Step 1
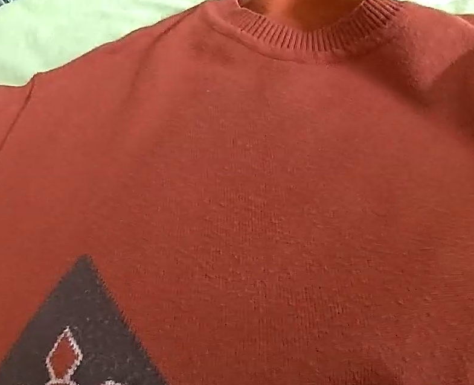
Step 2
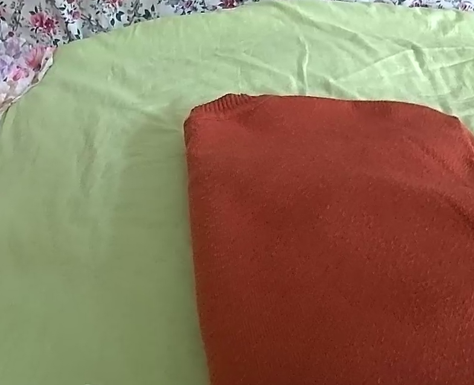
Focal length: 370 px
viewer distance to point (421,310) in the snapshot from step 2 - 6.1 in
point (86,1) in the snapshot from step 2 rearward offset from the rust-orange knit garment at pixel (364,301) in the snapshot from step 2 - 14.6 in
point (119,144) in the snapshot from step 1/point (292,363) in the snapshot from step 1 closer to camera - point (292,363) in the snapshot from step 1
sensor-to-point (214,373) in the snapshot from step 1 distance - 4.4 in
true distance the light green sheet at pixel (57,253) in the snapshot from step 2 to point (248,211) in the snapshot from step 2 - 6.4 in
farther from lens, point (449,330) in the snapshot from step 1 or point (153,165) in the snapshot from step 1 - point (153,165) in the snapshot from step 1
